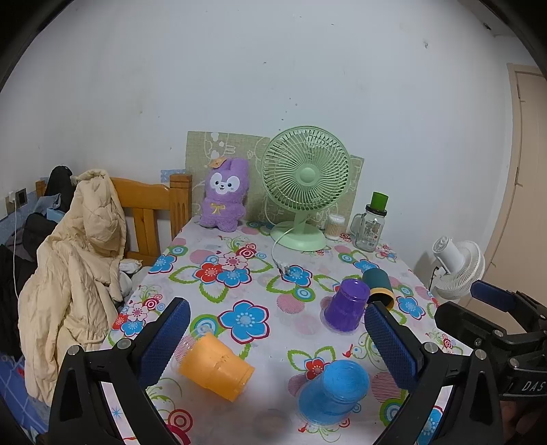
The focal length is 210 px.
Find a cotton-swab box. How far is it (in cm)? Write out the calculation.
Position in the image: (335, 227)
Edges: (324, 226), (345, 228)
Span in pixels = sqrt((345 - 324)^2 + (228 - 226)^2) = 21 px
Real span ≈ 7.1 cm
Distance from the camera = focal length * real span / span in pixels = 210 * 7.1 / 21 = 71.0 cm
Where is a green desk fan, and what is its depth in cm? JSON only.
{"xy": [304, 185], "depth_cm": 46.7}
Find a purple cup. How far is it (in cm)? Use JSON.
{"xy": [346, 305], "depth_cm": 31.0}
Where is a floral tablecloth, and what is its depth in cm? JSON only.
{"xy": [239, 267], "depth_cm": 46.6}
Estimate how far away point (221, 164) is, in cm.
60.2
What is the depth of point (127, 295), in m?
0.507
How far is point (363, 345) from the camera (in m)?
0.303
